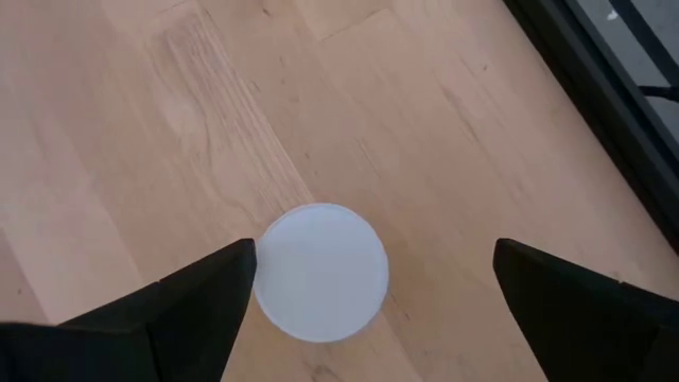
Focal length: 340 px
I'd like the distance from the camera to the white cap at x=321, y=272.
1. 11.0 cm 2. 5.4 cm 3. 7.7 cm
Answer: 1. 11.0 cm
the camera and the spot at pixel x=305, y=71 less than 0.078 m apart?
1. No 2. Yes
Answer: 1. No
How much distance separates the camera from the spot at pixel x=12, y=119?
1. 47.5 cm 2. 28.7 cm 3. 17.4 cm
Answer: 3. 17.4 cm
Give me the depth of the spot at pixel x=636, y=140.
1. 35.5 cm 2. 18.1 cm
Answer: 2. 18.1 cm
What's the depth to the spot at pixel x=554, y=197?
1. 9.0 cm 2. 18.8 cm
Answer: 2. 18.8 cm
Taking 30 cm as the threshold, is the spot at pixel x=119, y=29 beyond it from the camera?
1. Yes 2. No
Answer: 2. No
